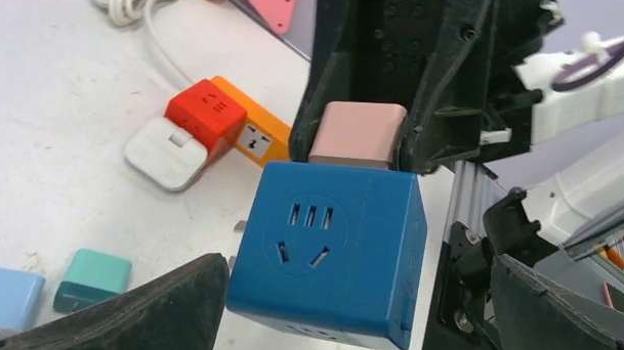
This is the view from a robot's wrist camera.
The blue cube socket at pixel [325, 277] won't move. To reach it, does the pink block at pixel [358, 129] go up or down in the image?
down
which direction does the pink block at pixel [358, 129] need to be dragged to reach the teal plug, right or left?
left
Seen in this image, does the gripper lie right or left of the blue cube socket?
right
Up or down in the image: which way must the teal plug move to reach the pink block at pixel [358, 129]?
up
